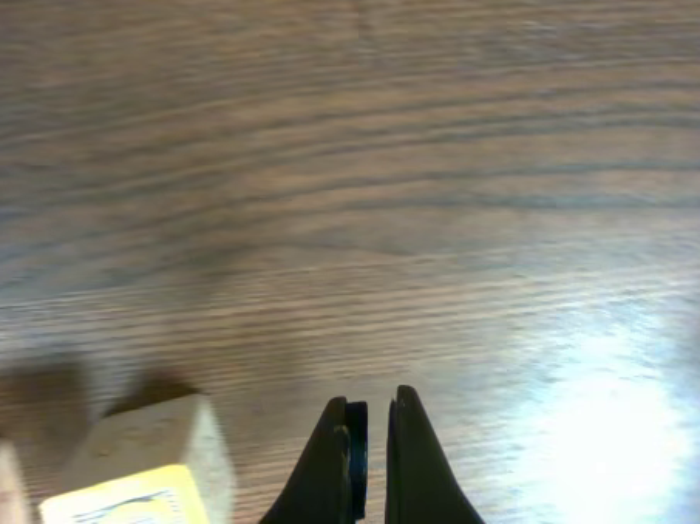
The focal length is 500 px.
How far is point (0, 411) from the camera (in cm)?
12.7
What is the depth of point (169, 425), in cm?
12.1
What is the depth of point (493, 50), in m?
0.123
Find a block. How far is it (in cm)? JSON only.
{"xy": [147, 472], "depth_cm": 10.4}
